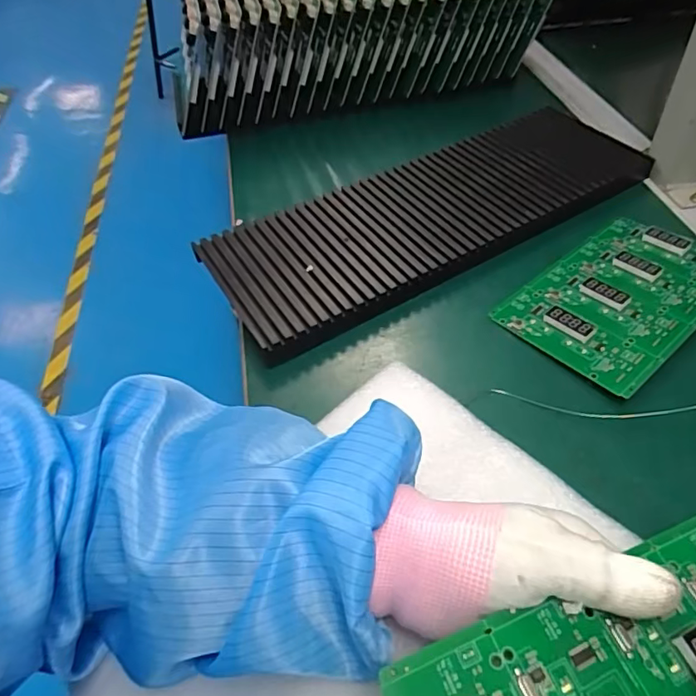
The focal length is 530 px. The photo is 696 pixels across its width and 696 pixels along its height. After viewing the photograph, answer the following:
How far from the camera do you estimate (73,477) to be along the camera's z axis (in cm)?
25.8

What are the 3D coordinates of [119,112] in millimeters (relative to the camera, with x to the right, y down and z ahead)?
(-912, -953, 2247)

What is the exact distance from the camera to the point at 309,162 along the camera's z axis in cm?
58.7

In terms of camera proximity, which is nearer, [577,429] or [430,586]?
[430,586]

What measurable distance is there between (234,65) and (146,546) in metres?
0.50

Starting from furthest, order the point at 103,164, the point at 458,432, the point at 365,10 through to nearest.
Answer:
1. the point at 103,164
2. the point at 365,10
3. the point at 458,432

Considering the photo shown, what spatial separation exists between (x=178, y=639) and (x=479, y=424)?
191 mm

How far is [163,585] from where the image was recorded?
224mm

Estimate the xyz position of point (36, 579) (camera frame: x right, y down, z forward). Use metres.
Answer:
(-0.125, 0.094, 0.233)

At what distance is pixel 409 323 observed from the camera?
0.41m

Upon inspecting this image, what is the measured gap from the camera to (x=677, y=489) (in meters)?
0.30

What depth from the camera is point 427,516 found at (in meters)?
0.23

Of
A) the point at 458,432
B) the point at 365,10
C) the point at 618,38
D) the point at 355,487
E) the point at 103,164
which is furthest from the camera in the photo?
the point at 103,164

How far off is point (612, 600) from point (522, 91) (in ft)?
2.01

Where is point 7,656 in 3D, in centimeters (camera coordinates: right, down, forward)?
(-12.8, 11.7, 22.0)

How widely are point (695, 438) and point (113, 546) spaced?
1.066 feet

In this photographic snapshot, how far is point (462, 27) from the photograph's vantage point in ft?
1.86

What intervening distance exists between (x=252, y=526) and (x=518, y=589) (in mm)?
111

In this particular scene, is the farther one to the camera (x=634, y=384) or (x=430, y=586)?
(x=634, y=384)

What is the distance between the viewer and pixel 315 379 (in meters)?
0.39

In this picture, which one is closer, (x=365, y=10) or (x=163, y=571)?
(x=163, y=571)

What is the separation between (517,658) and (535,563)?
34 mm

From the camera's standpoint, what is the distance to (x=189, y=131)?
0.62m
